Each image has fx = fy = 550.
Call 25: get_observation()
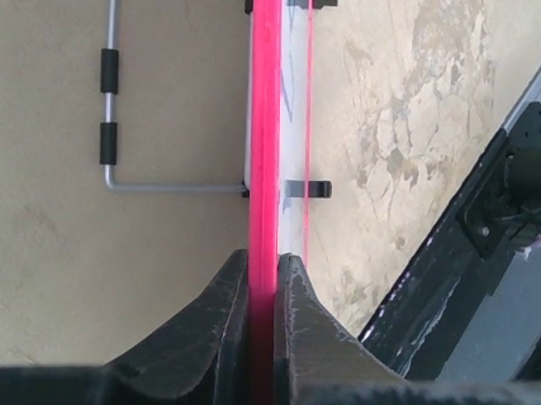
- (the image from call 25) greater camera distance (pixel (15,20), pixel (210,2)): pixel (210,2)
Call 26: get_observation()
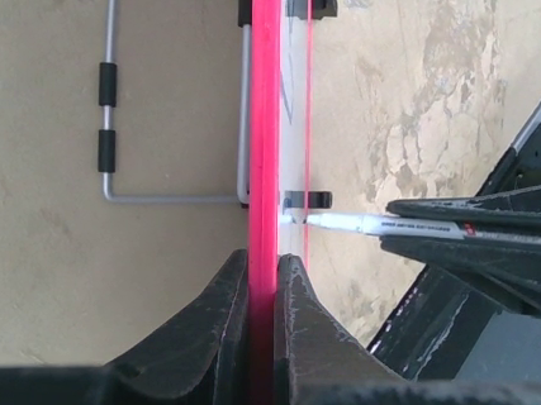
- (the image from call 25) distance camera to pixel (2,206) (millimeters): 307
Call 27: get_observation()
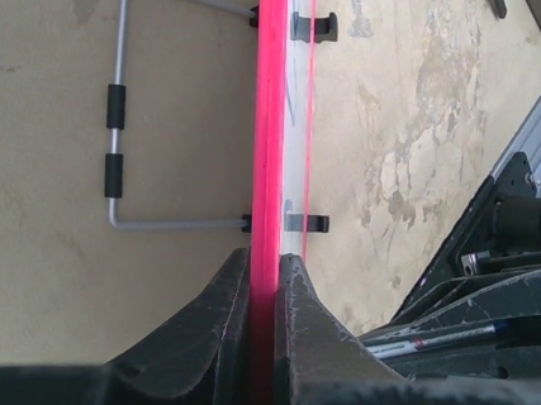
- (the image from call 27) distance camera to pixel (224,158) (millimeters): 383
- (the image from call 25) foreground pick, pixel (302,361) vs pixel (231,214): pixel (302,361)
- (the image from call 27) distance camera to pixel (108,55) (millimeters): 324
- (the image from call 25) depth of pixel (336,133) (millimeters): 452
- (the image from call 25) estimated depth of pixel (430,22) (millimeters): 515
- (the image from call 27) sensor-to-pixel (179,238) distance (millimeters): 364
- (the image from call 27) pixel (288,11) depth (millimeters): 111
